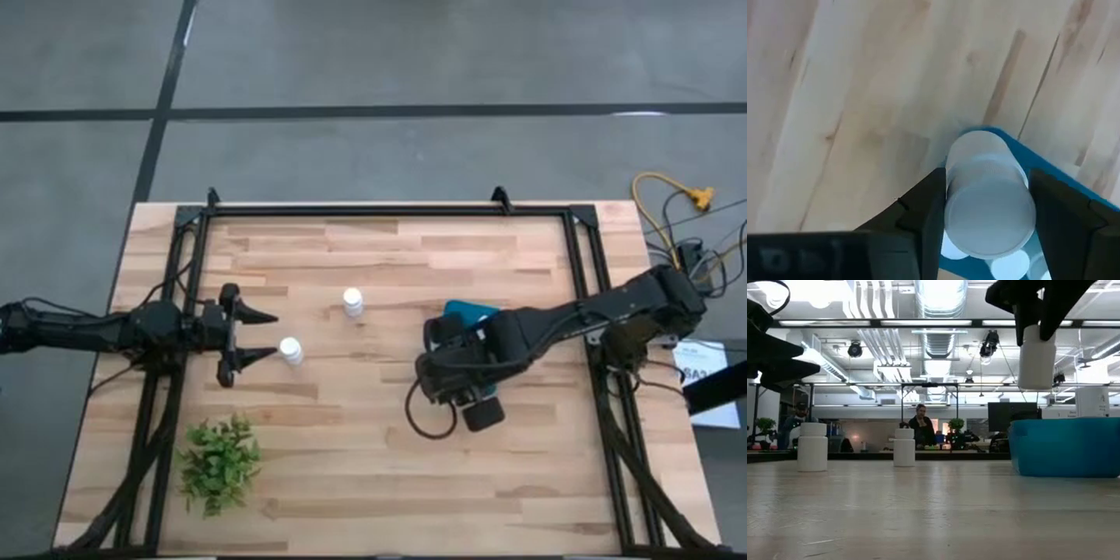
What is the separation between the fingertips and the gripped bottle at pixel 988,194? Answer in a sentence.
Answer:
Measured at the fingertips, my distance to the gripped bottle at pixel 988,194 is 0.8 inches.
